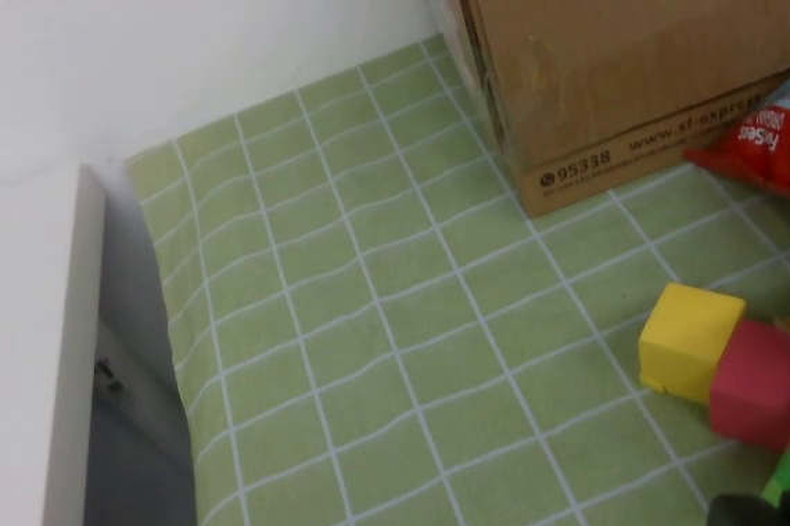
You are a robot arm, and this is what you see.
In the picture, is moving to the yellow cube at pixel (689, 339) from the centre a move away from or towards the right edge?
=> towards
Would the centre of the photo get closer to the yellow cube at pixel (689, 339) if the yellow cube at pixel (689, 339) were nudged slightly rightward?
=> no
